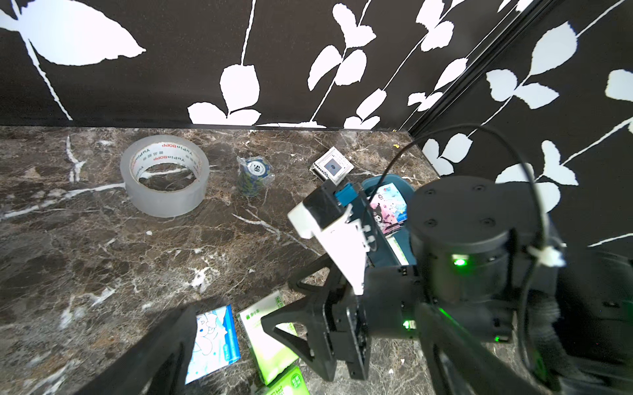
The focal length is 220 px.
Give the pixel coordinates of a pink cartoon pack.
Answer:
(386, 208)

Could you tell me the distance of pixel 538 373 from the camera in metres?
0.136

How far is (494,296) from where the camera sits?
0.452 ft

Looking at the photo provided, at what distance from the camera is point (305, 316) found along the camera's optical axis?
0.180 metres

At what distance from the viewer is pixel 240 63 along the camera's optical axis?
0.375 meters

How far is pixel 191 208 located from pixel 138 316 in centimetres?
12.9

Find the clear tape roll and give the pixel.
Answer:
[164,204]

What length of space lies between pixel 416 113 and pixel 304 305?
76.6 centimetres

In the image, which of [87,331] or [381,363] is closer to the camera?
[87,331]

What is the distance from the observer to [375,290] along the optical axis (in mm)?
190

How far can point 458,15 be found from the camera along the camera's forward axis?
0.484 m

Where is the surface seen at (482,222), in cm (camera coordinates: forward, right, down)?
(12.1, 9.4, 1.6)

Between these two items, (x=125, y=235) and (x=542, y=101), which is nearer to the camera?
(x=125, y=235)

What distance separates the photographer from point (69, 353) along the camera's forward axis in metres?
0.202

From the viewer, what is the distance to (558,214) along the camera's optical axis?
1.879 feet

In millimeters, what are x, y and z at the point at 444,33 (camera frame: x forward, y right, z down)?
(509, 307, -341)

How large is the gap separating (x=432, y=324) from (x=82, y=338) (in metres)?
0.302

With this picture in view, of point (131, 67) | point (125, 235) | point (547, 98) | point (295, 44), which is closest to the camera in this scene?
point (125, 235)

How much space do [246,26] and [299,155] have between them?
22.6 cm
